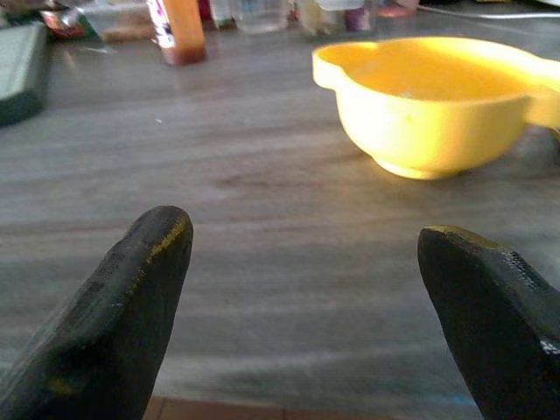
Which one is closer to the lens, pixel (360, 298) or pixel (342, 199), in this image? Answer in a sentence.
Pixel (360, 298) is closer to the camera.
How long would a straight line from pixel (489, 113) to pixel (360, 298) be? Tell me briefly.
approx 9.8 centimeters
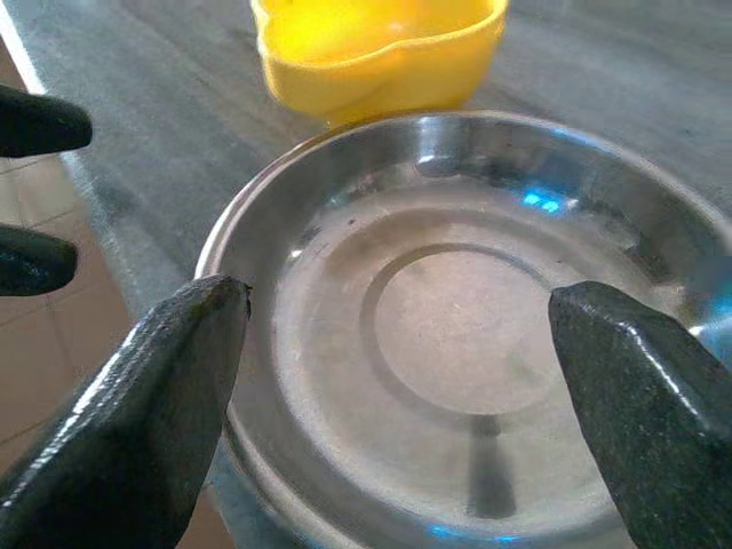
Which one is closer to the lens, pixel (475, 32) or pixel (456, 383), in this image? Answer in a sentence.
Pixel (456, 383) is closer to the camera.
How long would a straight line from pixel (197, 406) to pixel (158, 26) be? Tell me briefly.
approx 32.3 centimeters
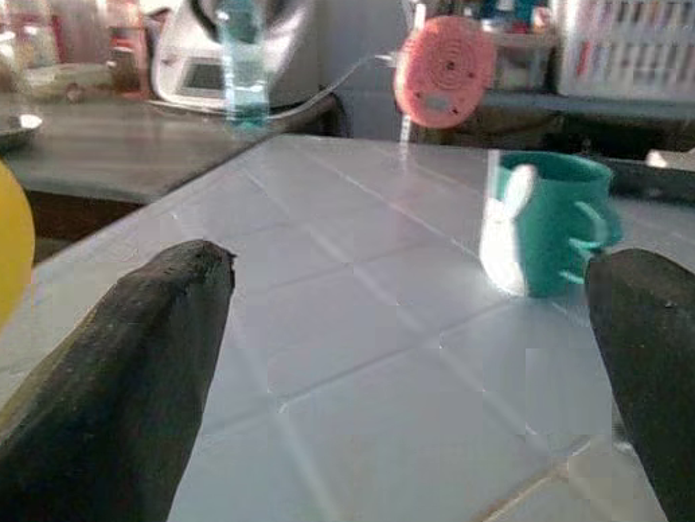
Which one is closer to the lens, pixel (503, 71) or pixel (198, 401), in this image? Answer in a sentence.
Pixel (198, 401) is closer to the camera.
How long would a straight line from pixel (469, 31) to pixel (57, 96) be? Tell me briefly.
approx 82.1 centimeters
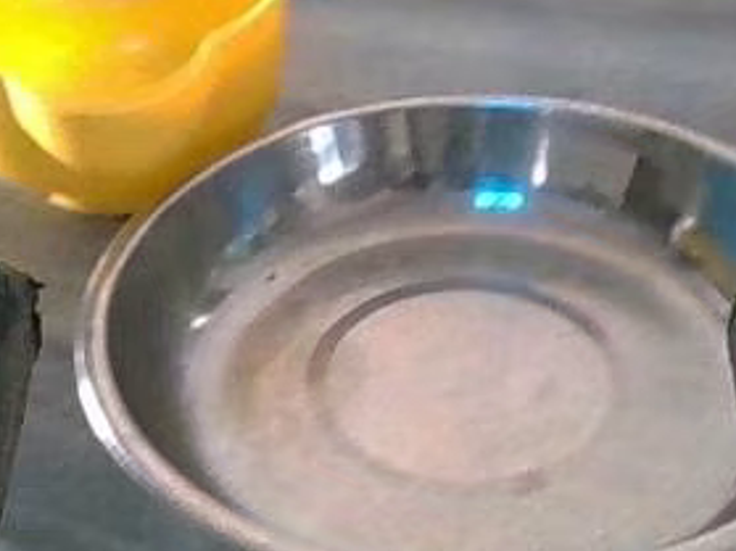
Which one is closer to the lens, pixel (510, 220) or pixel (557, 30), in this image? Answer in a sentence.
Pixel (510, 220) is closer to the camera.
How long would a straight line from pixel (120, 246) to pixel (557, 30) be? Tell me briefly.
approx 21.3 centimeters
